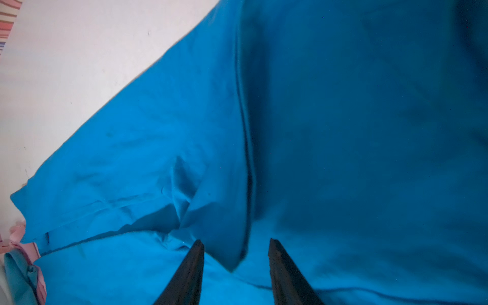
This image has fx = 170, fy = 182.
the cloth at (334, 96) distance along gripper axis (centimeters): 4.0
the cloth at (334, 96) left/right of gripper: right
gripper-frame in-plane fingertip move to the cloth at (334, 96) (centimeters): right: 6.0, up: 7.0
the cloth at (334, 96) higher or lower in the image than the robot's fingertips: higher
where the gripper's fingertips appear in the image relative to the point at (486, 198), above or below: below
